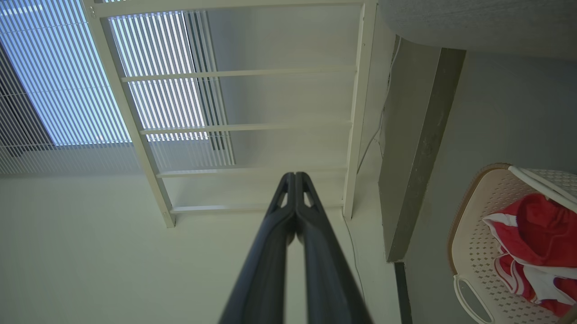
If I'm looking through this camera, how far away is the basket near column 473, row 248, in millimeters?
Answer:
466 mm
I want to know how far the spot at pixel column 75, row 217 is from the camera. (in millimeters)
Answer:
1091 mm
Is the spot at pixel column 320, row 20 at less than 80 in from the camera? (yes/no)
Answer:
yes
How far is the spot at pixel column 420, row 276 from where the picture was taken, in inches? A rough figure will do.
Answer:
33 in
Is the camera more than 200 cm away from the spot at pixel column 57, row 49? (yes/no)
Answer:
no
